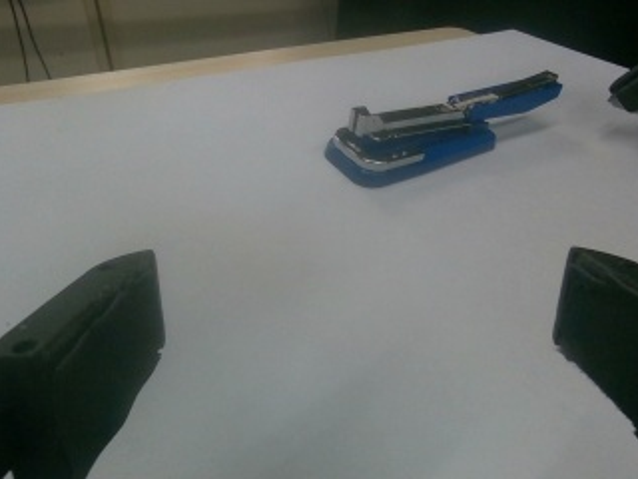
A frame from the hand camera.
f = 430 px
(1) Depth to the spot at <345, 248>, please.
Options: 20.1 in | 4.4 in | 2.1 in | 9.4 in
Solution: 9.4 in
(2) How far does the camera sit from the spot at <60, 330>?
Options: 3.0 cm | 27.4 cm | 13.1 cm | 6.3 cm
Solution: 6.3 cm
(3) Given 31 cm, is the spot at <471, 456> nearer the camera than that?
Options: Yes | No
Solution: Yes
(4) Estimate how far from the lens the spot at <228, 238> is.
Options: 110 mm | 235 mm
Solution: 235 mm
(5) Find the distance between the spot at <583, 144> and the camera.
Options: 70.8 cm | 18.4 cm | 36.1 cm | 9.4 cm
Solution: 36.1 cm
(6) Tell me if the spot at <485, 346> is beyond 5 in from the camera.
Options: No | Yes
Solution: Yes
